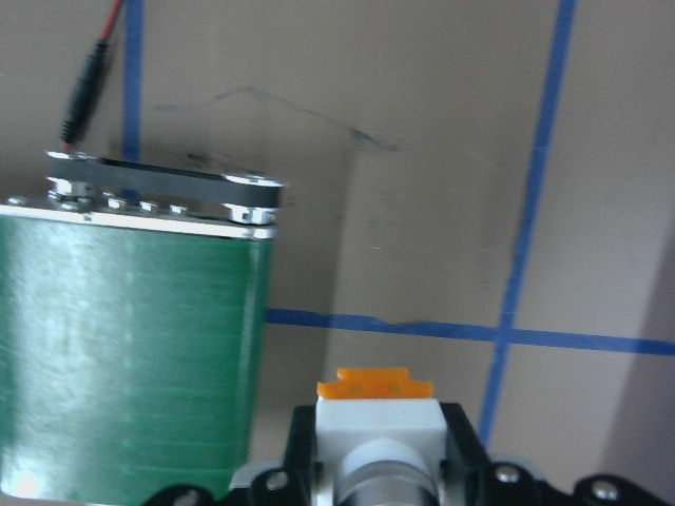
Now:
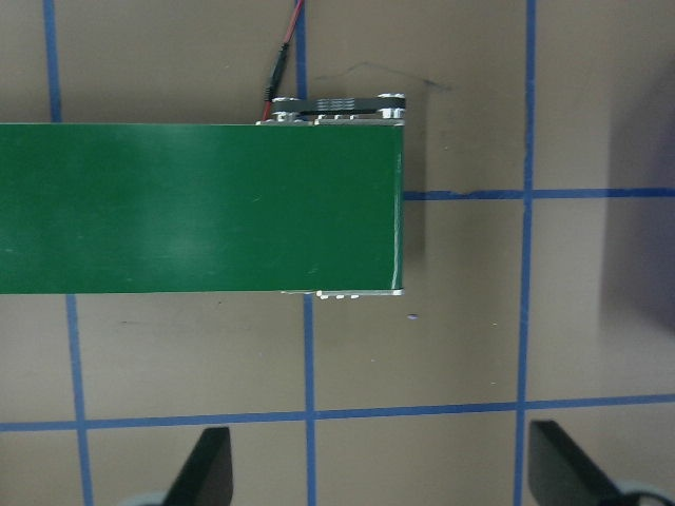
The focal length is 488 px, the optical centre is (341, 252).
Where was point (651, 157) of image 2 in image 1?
out of view
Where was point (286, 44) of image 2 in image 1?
[102, 45]
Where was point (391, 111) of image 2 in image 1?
[249, 211]
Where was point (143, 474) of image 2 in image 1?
out of view
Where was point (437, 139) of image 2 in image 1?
[361, 233]
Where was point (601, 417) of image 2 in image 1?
out of view
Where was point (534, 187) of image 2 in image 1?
[516, 325]
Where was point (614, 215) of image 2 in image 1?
[640, 381]
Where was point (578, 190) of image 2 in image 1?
[589, 337]
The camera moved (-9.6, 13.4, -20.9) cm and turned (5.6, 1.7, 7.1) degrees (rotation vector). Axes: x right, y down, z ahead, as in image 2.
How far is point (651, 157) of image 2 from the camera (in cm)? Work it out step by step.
Match in image 1: out of view, so can't triangulate
Depth ~ 52.6 cm
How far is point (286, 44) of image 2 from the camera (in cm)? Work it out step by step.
Match in image 1: (102, 45)
Lens distortion: small
With the camera's turn undone = (102, 45) rotated by (-5.6, -1.7, -7.1) degrees = (71, 127)
Parallax in x = 71 - 286 = -215 px
Pixels from centre = 71 - 341 = -270 px
Depth = (focal length * move right - pixels from centre * move ahead) / parallax = (488 * (-9.6) - (-270) * (-20.9)) / (-215) = (-4684.8 - 5643) / (-215) = -10327.8 / (-215) = 48.0 cm
